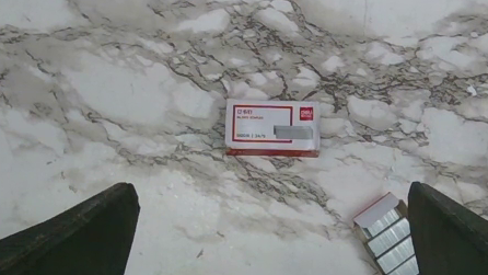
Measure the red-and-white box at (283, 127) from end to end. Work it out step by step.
Physical size ≈ 6.6 cm
Edges: (225, 126), (317, 128)
Apparent size = √((317 − 225)² + (128 − 126)²) = 92 px
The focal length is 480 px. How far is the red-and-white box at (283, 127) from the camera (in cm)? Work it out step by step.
Depth = focal length × physical size ÷ apparent size = 480 × 6.6 ÷ 92 = 34.4 cm
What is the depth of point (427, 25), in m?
0.380
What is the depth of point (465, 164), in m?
0.362
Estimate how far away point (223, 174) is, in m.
0.347
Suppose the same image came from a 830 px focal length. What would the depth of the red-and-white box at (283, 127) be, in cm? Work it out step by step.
Depth = focal length × physical size ÷ apparent size = 830 × 6.6 ÷ 92 = 59.5 cm
